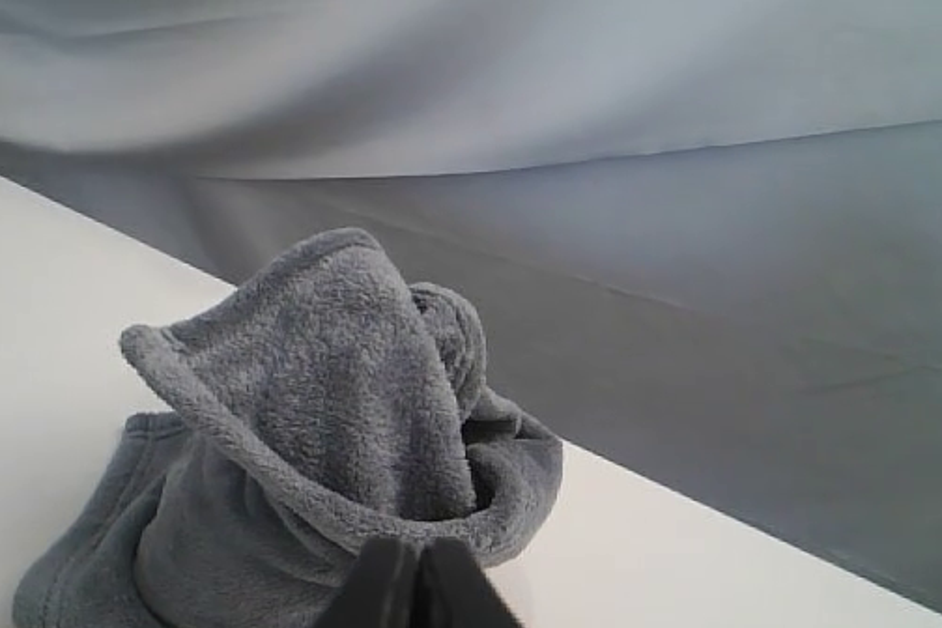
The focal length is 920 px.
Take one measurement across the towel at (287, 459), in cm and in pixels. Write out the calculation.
Actual span ≈ 24.3 cm
Edges: (16, 595), (487, 359)
Apparent span = √((487 − 16)² + (595 − 359)²) = 527 px
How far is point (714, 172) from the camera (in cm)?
87.6
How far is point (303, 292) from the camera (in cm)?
39.7
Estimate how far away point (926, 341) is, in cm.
86.3
